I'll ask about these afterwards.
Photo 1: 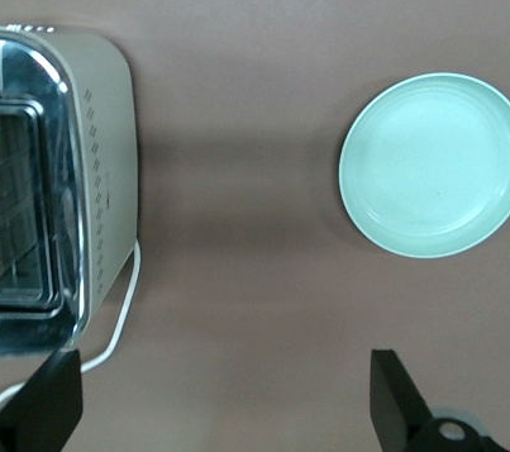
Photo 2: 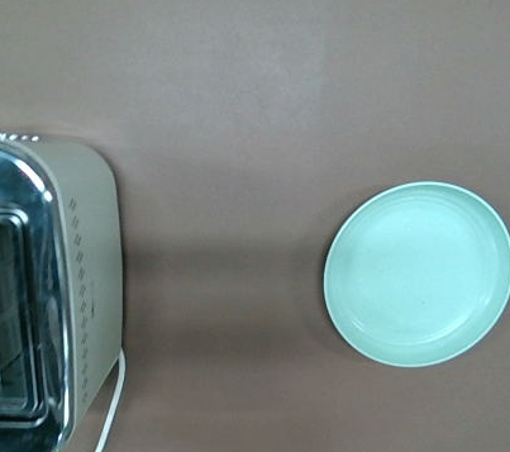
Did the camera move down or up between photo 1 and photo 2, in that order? up
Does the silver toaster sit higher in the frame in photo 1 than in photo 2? yes
